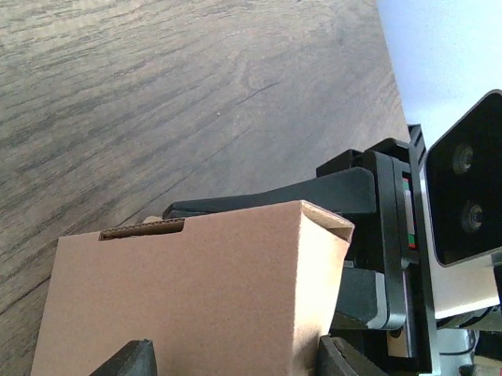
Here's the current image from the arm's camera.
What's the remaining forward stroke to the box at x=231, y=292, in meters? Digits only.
0.008
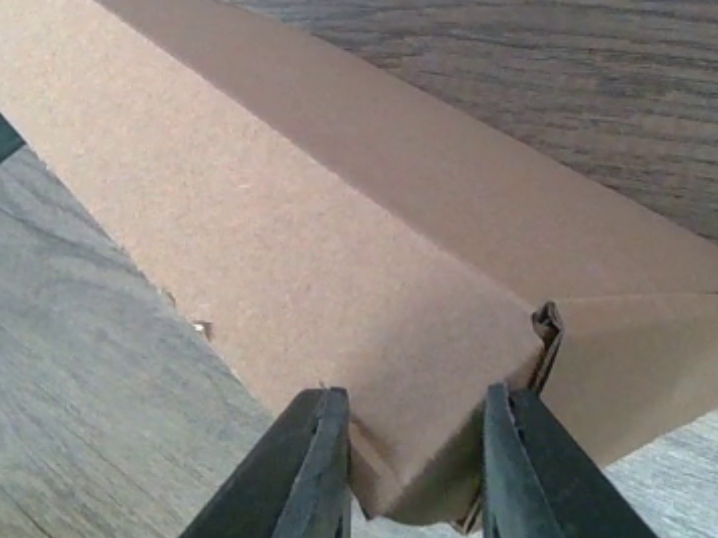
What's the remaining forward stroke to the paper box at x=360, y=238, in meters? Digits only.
0.022
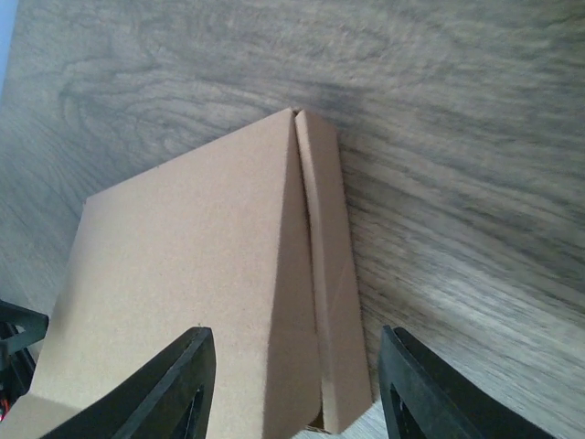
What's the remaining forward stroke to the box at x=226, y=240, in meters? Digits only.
0.061
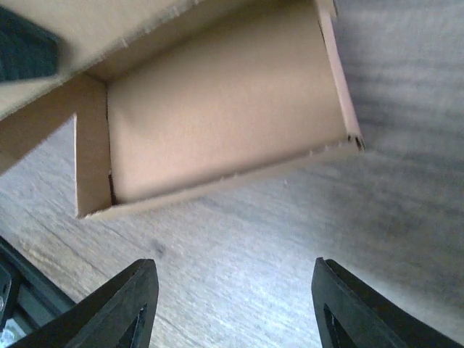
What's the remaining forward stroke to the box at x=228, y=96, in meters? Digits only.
0.140
